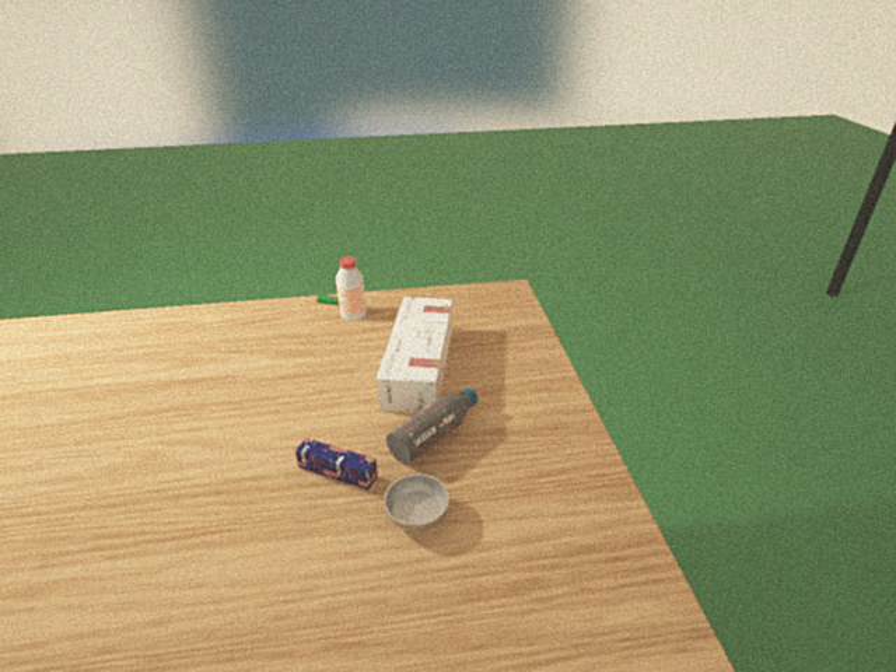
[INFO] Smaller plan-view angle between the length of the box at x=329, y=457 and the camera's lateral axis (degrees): 22
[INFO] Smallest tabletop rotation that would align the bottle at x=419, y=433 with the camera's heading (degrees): 43
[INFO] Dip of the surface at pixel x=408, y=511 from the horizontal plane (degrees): 0
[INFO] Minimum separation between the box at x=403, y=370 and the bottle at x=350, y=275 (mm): 96
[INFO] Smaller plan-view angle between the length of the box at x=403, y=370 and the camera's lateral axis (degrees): 84
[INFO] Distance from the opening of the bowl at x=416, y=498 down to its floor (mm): 23
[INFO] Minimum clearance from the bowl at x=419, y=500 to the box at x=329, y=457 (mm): 38
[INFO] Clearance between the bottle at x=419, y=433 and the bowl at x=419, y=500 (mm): 36
